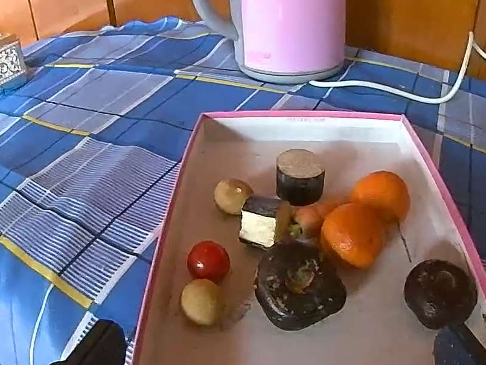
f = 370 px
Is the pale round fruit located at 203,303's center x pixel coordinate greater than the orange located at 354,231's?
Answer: No.
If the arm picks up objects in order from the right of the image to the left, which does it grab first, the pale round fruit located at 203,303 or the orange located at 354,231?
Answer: The orange.
